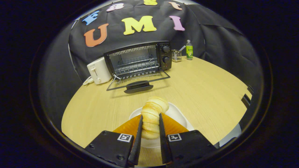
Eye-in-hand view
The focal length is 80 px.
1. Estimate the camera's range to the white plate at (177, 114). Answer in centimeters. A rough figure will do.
Roughly 18 cm.
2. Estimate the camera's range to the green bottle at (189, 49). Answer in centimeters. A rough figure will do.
Roughly 48 cm.
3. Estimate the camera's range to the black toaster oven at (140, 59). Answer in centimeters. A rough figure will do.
Roughly 52 cm.
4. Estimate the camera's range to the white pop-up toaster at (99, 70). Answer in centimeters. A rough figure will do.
Roughly 33 cm.
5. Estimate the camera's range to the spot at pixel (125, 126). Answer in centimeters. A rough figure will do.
Roughly 10 cm.
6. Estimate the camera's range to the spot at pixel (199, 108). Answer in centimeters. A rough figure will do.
Roughly 18 cm.
